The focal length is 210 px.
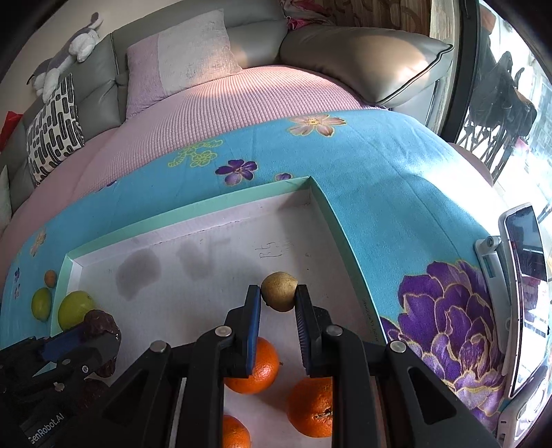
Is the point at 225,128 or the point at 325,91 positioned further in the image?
the point at 325,91

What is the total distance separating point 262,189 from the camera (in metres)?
0.164

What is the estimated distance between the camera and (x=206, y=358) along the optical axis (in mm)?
63

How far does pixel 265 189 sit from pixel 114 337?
0.544 ft

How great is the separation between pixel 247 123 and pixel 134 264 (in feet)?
0.923

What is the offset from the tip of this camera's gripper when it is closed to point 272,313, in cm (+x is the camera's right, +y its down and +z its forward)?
(-0.3, 1.5, 0.7)

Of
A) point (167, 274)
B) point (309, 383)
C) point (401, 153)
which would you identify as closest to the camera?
point (309, 383)

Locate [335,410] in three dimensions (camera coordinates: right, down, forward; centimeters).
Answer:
(1.8, 5.2, 4.5)

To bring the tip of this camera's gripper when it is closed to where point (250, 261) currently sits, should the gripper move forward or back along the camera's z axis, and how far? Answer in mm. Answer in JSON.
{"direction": "forward", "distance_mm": 32}

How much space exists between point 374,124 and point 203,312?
319 mm

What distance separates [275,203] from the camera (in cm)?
17.7

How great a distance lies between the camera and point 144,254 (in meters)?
0.178

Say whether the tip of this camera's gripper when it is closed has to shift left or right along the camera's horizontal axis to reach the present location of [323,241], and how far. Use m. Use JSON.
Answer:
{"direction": "right", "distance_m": 0.036}

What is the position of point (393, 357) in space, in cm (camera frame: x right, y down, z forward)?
(4.4, 4.5, 6.1)

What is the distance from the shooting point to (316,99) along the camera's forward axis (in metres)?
0.340

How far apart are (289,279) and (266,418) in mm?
94

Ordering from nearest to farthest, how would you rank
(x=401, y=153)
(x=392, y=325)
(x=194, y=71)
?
(x=392, y=325) → (x=401, y=153) → (x=194, y=71)

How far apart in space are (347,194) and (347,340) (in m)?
0.143

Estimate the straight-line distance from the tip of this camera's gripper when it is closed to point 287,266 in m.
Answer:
0.031

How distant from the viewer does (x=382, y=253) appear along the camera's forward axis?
0.146 m

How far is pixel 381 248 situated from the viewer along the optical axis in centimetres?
14.9

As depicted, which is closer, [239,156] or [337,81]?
[239,156]

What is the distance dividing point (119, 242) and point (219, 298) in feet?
0.411

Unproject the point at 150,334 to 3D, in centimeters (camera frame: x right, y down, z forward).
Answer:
(-10.0, 7.8, 13.5)

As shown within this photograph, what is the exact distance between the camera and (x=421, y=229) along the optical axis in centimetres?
15.1

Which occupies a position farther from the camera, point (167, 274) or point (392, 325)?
point (167, 274)

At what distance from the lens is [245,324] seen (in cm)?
8.5
